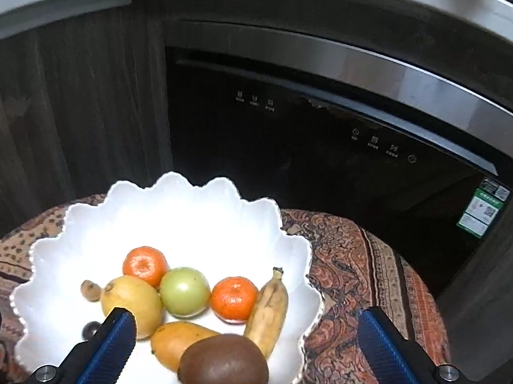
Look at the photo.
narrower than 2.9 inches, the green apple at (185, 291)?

yes

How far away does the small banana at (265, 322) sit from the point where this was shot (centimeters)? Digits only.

24.5

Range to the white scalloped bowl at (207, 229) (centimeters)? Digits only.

34.6

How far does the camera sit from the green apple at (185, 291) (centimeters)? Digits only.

26.3

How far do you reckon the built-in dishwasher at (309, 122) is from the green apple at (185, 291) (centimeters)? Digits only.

29.0

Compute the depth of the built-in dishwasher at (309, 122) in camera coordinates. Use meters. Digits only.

0.409

